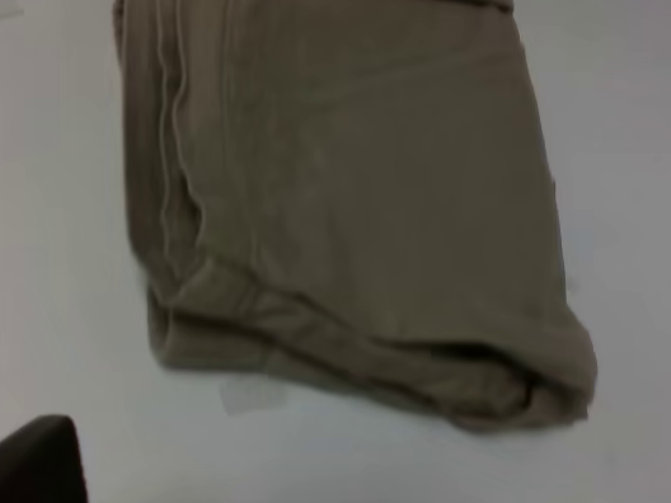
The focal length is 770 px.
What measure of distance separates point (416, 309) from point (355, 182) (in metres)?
0.06

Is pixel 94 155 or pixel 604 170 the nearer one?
pixel 94 155

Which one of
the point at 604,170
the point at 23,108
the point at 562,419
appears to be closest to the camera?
the point at 23,108

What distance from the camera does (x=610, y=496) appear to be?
0.41m

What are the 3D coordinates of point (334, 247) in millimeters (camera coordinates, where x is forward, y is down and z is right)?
(319, -2, 0)

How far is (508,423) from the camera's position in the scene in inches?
14.06

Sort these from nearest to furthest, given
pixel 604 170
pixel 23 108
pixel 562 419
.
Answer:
pixel 23 108
pixel 562 419
pixel 604 170

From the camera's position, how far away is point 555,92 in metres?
0.51

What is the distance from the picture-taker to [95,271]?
1.002 ft

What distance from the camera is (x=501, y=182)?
394 mm

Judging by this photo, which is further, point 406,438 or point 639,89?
point 639,89

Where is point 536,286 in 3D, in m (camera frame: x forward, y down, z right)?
(0.378, 0.017, 0.099)

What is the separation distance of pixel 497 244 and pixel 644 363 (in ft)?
0.52

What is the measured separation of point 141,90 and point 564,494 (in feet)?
0.94

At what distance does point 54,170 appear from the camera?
31.1 cm

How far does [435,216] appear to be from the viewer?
1.183 ft

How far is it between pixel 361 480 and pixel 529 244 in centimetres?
14.5

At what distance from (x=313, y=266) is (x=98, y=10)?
0.15 metres

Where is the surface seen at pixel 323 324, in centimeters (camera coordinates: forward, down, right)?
(29.9, 2.8, -0.5)

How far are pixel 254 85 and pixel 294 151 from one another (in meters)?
0.03

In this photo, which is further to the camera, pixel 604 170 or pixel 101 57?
pixel 604 170

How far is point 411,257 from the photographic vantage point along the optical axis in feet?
1.12

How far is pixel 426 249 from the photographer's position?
34.8cm
